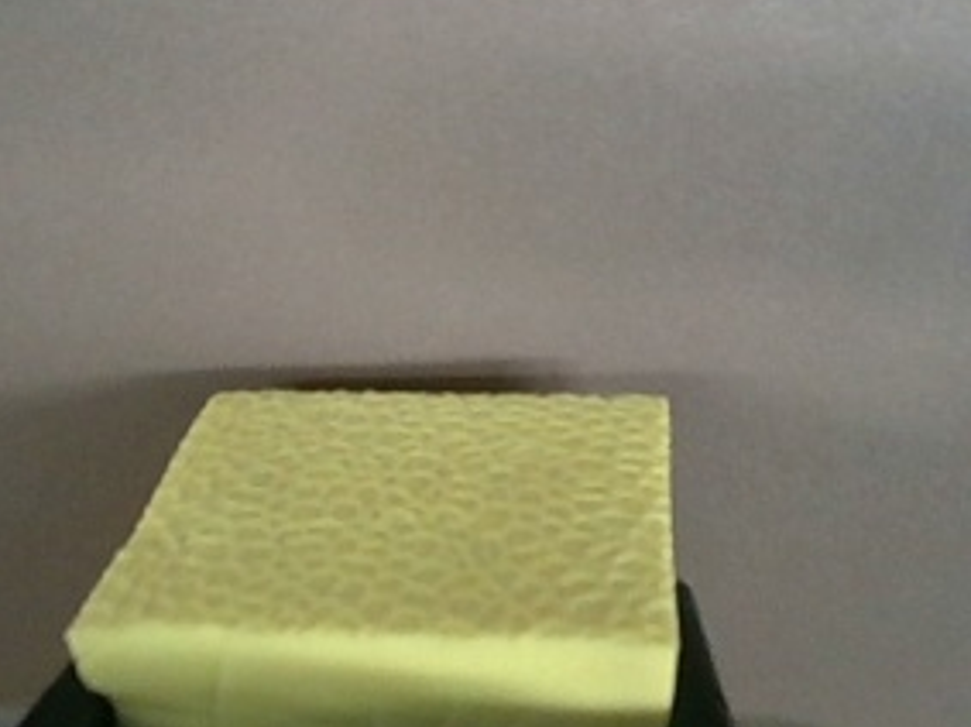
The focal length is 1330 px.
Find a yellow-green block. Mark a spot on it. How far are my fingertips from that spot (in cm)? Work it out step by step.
Where the fingertips would meet: at (407, 688), depth ≈ 16.4 cm
Yellow-green block: at (379, 636), depth ≈ 12.0 cm
Forward = object depth − fingertip depth = 12.0 − 16.4 = -4.4 cm
Right of the fingertips ≈ 0.0 cm
Down from the fingertips ≈ -2.2 cm
Distance = √(forward² + right² + down²) = √((-4.4)² + 0.0² + (-2.2)²) = 4.9 cm
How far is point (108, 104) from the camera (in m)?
0.181
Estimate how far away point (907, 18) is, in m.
0.192
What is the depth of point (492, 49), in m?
0.186
